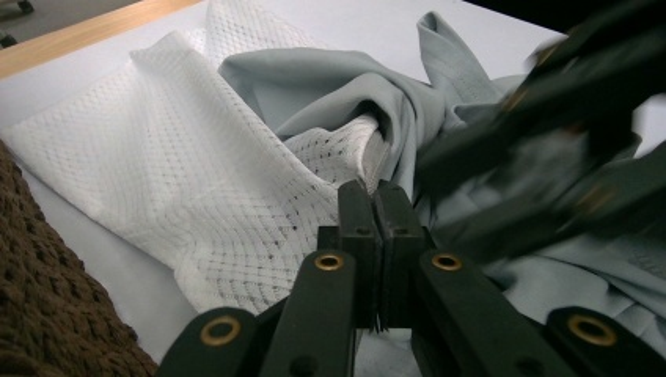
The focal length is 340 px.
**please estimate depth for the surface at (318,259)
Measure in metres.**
0.071m

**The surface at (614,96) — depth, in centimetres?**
11.2cm

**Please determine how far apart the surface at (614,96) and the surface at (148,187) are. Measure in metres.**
0.226m

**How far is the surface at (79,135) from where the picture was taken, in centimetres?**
24.8cm

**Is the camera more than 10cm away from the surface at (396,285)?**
no

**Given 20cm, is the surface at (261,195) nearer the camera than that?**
yes

